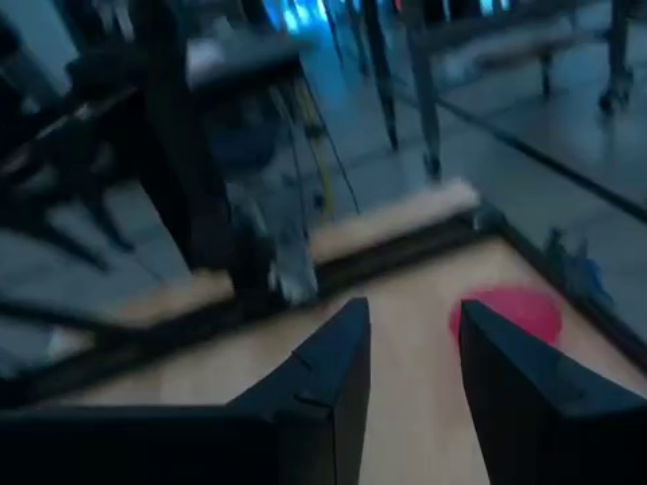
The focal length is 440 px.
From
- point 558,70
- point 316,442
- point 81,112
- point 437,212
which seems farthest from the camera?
point 558,70

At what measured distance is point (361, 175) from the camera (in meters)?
2.576

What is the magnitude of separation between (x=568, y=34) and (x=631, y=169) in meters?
0.965

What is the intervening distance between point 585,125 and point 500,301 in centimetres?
243.5

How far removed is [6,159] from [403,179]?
2.233m

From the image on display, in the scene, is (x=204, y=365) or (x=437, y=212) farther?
(x=437, y=212)

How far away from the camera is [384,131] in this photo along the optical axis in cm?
303.1

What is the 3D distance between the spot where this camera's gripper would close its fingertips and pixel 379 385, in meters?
0.412

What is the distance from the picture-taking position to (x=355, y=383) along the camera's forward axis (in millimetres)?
81

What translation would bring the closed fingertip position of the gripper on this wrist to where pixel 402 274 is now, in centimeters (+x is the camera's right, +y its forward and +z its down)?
(9.5, 53.0, 2.7)

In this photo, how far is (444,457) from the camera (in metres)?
0.404

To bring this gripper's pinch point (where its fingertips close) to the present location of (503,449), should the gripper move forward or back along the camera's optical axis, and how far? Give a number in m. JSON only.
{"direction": "back", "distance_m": 0.035}

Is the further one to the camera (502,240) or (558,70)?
(558,70)

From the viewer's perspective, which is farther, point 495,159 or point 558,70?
point 558,70

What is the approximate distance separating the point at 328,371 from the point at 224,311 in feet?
2.026

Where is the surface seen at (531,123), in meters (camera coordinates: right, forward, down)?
(1.309, 2.637, -0.751)

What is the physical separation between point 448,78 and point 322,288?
2044 millimetres

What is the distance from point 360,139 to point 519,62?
1112mm

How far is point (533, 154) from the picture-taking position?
231.0 cm

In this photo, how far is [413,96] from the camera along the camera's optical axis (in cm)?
224.2

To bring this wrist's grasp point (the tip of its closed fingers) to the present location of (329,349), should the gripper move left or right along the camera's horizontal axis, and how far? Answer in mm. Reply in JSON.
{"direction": "left", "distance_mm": 21}

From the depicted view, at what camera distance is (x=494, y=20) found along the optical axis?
79.70 inches

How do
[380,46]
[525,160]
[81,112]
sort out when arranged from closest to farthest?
[81,112], [525,160], [380,46]

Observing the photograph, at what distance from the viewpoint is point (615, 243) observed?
155.1 cm

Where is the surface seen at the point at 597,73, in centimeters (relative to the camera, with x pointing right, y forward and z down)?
(196.4, 294.6, -121.5)

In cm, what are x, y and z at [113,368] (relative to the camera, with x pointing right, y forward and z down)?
(-28.8, 63.7, 17.5)

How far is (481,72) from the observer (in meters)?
2.373
